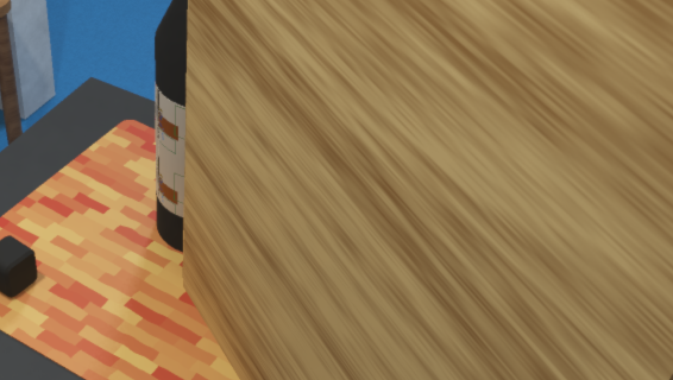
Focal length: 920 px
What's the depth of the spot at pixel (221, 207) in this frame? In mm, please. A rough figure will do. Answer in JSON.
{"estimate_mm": 598}

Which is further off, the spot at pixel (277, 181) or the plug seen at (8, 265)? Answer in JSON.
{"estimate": "plug seen at (8, 265)"}

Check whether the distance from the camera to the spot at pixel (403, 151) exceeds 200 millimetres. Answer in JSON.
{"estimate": true}

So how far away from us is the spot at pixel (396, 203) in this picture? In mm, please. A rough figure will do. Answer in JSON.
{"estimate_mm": 407}

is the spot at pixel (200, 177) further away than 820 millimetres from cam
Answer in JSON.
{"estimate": false}

